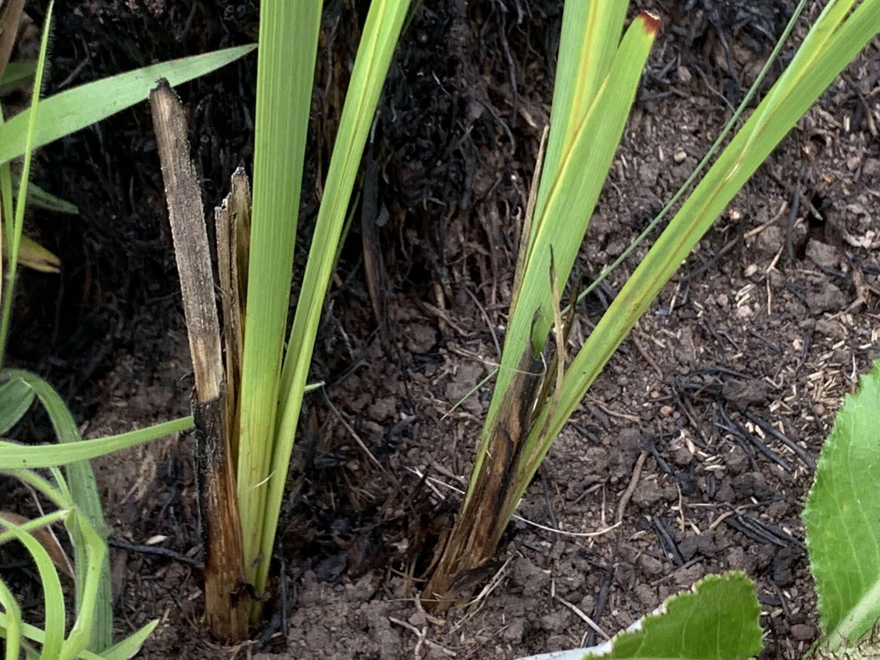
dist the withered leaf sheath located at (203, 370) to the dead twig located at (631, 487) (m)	0.19
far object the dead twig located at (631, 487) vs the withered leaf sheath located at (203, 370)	dead twig
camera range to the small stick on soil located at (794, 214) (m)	0.52
